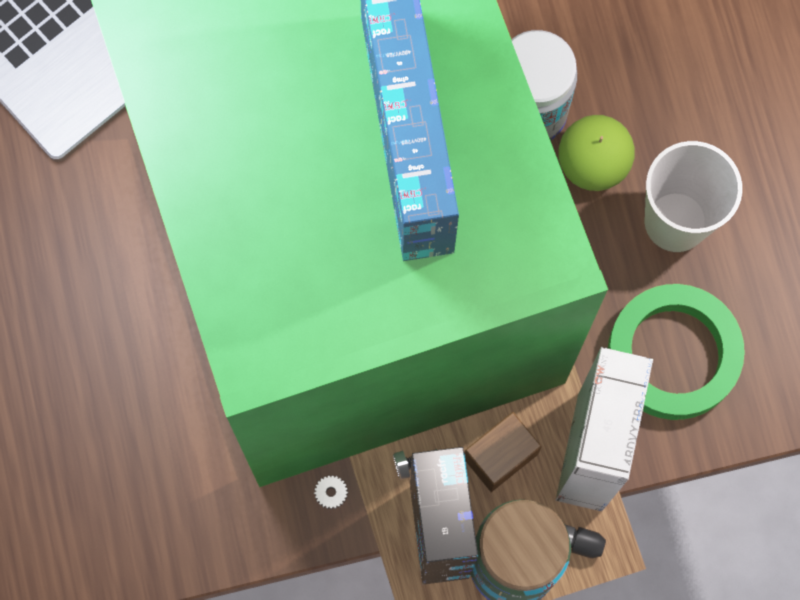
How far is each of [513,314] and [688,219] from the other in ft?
1.27

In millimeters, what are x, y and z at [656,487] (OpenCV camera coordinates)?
(213, 156, 1532)

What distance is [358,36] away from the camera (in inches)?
50.45

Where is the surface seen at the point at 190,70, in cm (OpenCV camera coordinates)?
(-14.5, -15.9, 127.5)

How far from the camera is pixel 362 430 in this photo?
142.8 centimetres

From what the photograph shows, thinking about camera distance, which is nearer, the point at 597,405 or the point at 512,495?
the point at 597,405

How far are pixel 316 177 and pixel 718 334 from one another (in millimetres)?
438

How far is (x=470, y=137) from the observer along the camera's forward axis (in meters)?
1.26

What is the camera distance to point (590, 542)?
1485mm

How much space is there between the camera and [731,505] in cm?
228.4

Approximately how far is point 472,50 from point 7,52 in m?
0.51

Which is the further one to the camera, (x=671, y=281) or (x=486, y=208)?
(x=671, y=281)

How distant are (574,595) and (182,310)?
34.65 inches

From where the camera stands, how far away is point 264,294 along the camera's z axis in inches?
48.65

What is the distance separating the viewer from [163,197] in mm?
1252

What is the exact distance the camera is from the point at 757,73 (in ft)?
5.28

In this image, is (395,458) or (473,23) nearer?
(473,23)
